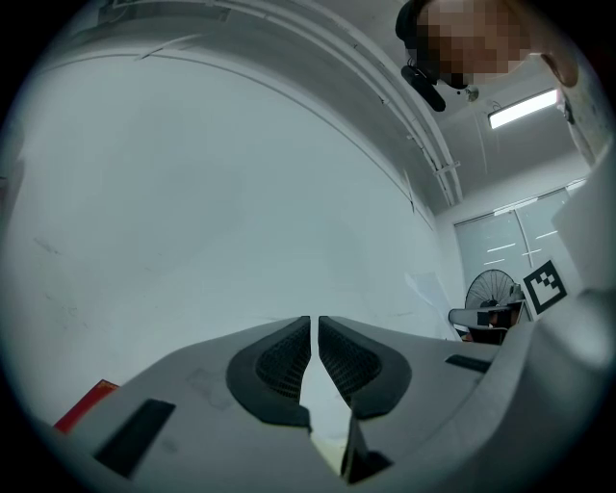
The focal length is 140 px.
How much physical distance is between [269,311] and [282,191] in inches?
14.66

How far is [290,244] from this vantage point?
1.426ft

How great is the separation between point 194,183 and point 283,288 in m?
0.378

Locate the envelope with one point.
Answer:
(327, 452)

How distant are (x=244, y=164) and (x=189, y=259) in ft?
1.077

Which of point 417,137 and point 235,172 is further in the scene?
point 417,137

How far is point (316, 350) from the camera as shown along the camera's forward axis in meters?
0.381

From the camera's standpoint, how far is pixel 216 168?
1.151ft

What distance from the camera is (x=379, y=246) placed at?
2.369 ft

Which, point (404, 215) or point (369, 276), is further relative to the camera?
point (404, 215)

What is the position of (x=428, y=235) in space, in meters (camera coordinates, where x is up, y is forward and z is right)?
(0.128, 1.484, 1.452)

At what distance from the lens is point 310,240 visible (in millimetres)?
481

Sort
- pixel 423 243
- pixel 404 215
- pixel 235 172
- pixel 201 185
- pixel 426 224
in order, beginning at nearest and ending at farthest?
pixel 201 185, pixel 235 172, pixel 404 215, pixel 423 243, pixel 426 224

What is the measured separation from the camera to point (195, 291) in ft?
0.884

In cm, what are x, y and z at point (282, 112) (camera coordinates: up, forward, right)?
(66.9, 56.6, -13.7)

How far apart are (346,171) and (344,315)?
69.8 cm

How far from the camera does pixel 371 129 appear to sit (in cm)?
136.9

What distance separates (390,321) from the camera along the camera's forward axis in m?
0.640
